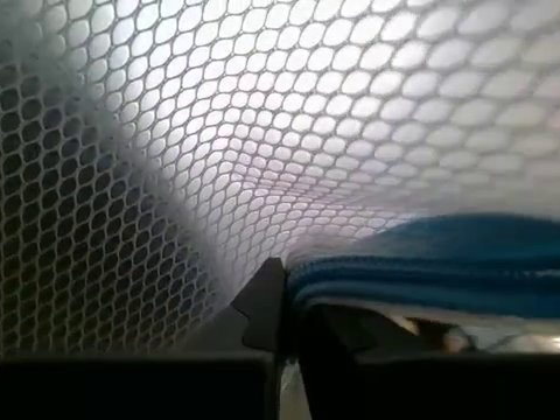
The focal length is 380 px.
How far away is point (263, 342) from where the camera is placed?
0.061m

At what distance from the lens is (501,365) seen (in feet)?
0.118

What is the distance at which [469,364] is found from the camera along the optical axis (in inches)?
1.42

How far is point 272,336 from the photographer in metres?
0.063

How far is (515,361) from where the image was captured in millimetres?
36

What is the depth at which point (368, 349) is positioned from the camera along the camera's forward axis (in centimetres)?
6.0

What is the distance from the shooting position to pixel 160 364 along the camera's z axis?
3.3cm

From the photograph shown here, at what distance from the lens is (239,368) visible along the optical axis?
0.113ft
